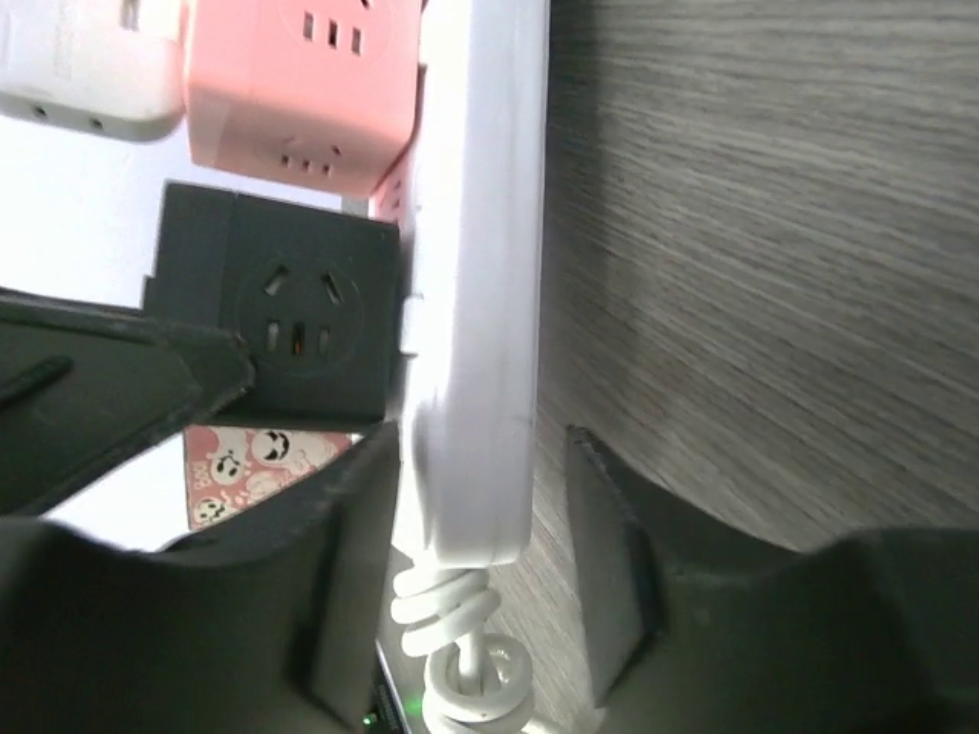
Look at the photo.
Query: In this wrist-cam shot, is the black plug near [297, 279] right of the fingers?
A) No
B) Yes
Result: A
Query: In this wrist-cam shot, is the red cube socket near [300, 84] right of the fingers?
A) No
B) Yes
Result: A
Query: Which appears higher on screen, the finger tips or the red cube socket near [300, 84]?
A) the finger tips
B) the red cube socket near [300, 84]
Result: B
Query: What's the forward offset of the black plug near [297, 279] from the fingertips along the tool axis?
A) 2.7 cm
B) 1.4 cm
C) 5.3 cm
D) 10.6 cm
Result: A
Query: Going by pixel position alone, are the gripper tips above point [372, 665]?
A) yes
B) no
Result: A
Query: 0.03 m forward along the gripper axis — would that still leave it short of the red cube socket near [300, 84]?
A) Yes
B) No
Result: A
